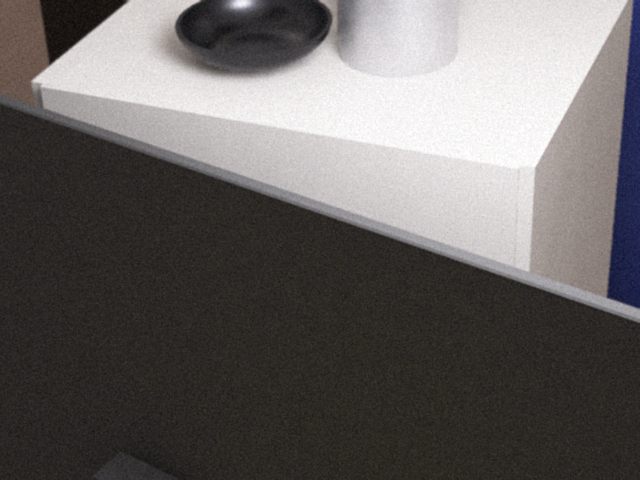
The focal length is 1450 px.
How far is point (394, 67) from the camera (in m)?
0.913
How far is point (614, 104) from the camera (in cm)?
102.9
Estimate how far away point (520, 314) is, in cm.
61.3
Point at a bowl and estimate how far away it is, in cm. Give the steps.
Pixel: (253, 32)
Endpoints: (178, 36), (326, 36)
Apparent size = 326 - 178 = 148 px
Real size ≈ 9.4 cm
Distance from the camera = focal length · real size / apparent size = 1450 · 9.4 / 148 = 92.1 cm
